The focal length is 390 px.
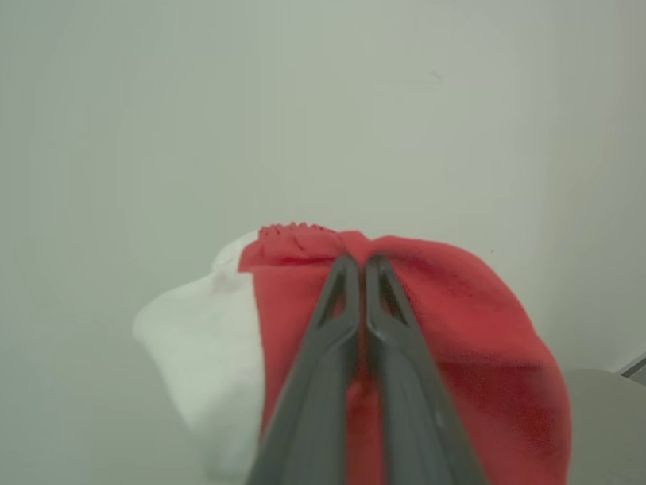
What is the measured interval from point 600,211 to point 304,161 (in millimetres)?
682

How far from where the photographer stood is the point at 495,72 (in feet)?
2.00

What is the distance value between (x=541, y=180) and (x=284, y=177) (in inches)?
19.80

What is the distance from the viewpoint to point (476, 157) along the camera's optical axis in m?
0.63

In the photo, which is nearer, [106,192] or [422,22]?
[106,192]

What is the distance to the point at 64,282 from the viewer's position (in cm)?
42.9

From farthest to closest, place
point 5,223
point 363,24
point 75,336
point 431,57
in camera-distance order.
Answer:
point 431,57 > point 363,24 > point 75,336 > point 5,223

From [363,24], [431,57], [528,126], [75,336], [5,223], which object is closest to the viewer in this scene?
[5,223]

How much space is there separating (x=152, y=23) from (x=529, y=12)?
1.884ft

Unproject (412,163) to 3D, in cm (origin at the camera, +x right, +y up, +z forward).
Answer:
(13.9, 12.1, 58.4)

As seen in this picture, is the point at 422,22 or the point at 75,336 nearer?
the point at 75,336

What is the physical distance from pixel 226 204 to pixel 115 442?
327 mm

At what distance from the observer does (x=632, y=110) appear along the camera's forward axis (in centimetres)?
77.2

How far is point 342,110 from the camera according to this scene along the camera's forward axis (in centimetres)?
52.0

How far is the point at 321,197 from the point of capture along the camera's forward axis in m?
0.54

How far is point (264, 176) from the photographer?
49.7 centimetres

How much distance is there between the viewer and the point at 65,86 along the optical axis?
1.307 feet

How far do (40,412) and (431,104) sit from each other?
64.5 centimetres

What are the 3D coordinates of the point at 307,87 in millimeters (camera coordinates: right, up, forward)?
(-18, 197, 495)

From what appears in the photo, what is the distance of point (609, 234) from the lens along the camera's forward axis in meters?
0.81

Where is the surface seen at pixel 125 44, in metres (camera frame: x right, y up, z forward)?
(-0.204, 0.206, 0.411)

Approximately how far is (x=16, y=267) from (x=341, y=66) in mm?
441

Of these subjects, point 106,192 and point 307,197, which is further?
point 307,197
